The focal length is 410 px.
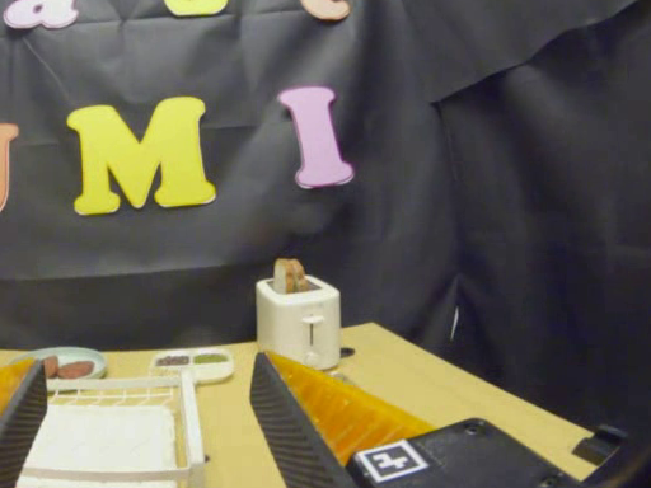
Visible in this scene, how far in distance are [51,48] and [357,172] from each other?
94.9cm

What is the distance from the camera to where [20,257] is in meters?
0.80

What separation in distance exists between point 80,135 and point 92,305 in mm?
508

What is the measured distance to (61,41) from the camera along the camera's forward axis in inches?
31.82

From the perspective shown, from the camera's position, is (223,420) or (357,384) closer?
(223,420)

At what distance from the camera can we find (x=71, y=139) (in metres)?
0.85

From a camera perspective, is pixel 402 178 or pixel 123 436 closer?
pixel 123 436

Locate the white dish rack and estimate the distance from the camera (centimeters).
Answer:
(121, 441), 42.5 centimeters

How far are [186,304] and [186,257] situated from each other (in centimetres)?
13.7

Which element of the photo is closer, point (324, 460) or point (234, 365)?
point (324, 460)

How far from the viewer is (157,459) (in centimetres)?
39.9

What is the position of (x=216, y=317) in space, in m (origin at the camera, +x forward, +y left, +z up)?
(1.001, 0.264, -0.214)

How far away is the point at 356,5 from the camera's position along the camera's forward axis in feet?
3.77

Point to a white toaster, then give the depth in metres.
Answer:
[300, 319], 0.703 metres

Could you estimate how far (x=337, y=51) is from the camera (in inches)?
43.96

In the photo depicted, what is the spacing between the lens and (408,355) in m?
0.81

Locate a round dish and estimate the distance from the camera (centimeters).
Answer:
(66, 357), 70.5 centimeters

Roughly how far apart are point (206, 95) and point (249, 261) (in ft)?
1.68

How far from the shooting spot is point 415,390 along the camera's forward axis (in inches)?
24.68

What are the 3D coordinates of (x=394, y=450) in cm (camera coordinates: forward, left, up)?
(8.5, -2.3, -5.5)

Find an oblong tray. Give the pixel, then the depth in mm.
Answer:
(193, 360), 770 mm
